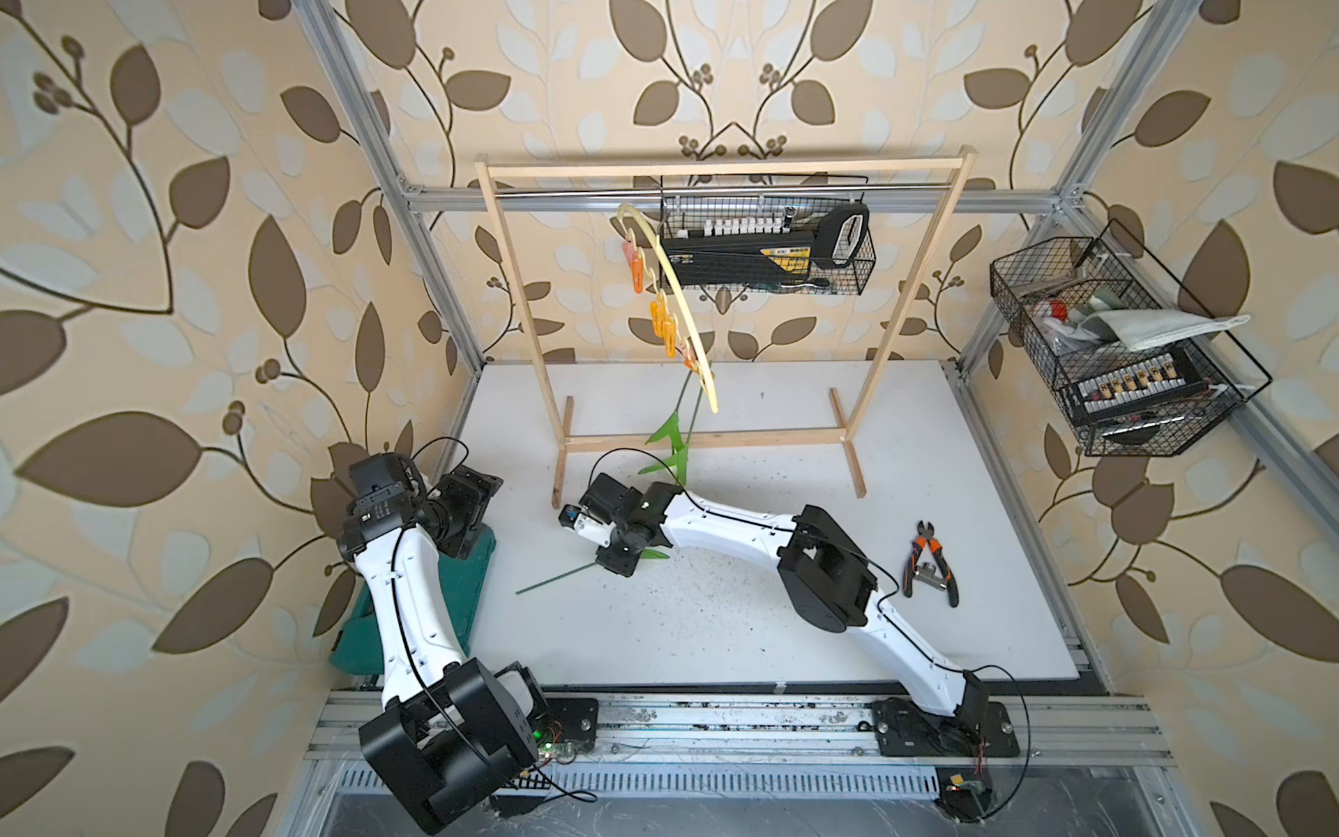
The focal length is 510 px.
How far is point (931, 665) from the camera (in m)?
0.633
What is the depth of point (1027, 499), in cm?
105.2
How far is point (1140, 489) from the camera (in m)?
0.793
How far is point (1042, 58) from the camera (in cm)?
77.8
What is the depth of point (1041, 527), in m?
1.014
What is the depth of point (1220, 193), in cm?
67.6
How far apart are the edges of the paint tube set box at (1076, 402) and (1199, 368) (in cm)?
13.2
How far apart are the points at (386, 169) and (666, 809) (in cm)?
109.0
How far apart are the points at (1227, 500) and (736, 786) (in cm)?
74.8
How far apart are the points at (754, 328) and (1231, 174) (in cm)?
76.7
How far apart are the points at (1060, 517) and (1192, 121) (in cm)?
65.5
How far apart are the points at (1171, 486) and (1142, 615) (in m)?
0.210
